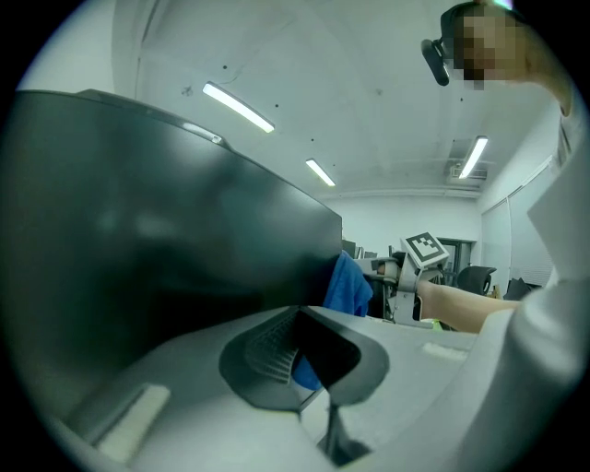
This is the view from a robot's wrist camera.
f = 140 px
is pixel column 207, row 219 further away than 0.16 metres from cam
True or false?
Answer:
false
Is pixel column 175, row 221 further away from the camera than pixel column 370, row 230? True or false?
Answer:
false
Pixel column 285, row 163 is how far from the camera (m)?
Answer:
3.45 metres
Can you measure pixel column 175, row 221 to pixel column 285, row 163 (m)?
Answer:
3.92 metres
